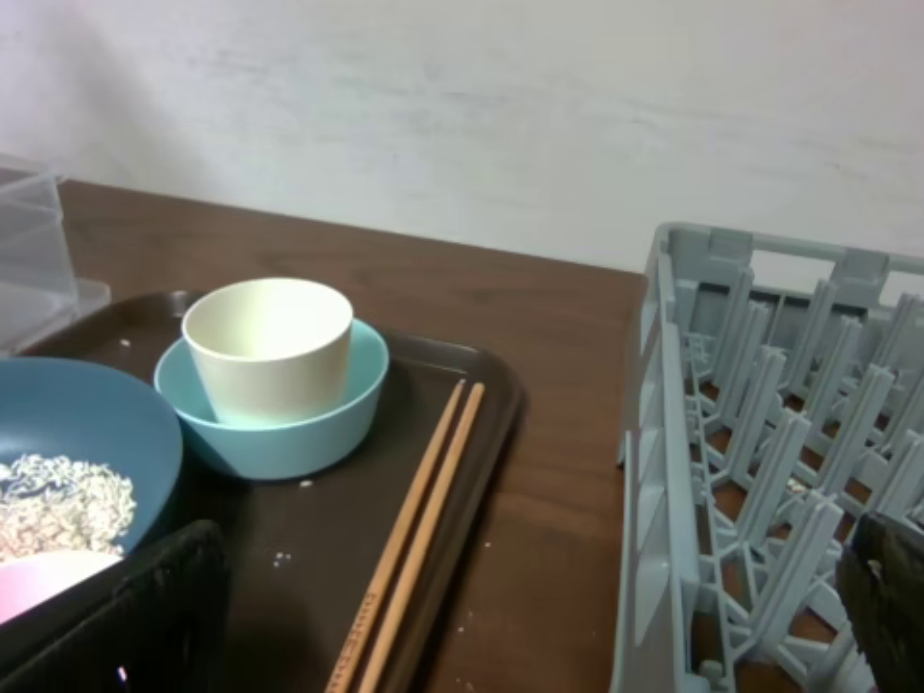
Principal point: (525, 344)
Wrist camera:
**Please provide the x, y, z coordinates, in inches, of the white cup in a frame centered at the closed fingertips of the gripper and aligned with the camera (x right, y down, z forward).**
(-5.4, -1.7, 9.4)

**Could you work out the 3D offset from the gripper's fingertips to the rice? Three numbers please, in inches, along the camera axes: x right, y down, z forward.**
(-9.0, 1.6, 7.5)

